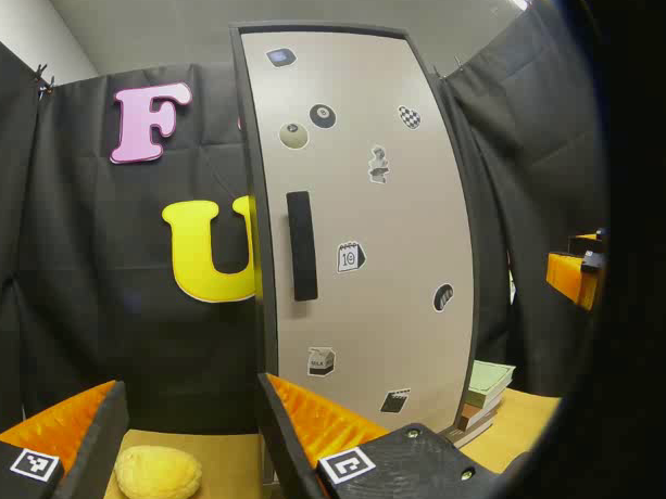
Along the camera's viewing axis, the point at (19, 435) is 5.0cm out.
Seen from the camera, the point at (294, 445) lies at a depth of 7.6cm.
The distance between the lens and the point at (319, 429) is 8.5cm.
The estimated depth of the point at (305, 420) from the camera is 9.1cm.
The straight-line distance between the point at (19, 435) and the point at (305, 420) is 8.0cm.
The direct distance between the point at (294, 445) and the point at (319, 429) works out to 1.1cm.
